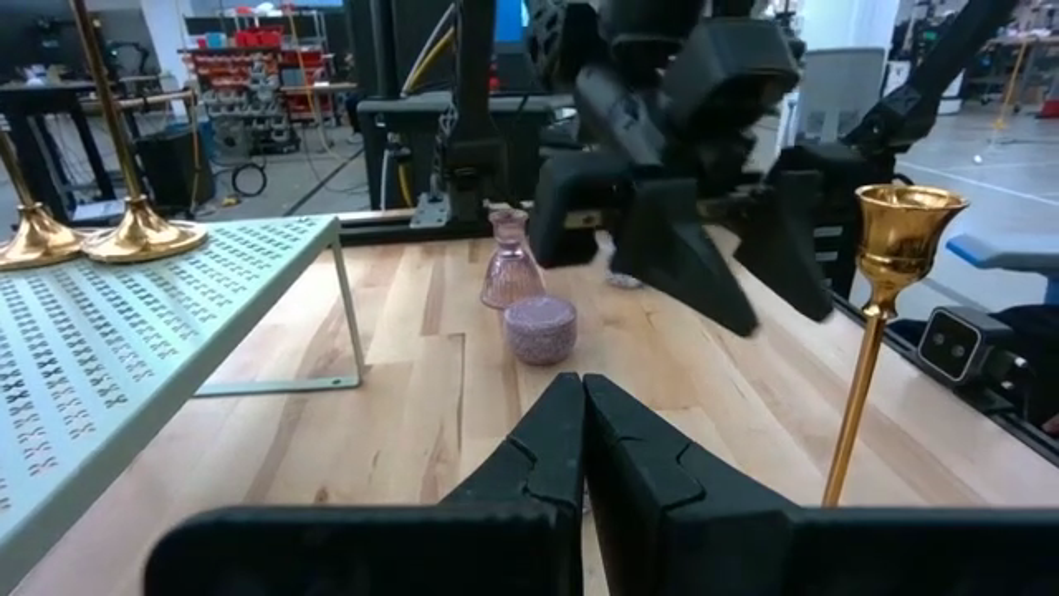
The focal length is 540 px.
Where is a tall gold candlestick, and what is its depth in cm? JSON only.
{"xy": [149, 239], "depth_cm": 32.0}
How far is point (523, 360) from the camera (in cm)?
44.7
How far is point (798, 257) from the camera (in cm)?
27.1
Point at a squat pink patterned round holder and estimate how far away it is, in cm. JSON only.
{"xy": [541, 315], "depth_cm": 44.2}
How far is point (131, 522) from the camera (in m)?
0.301
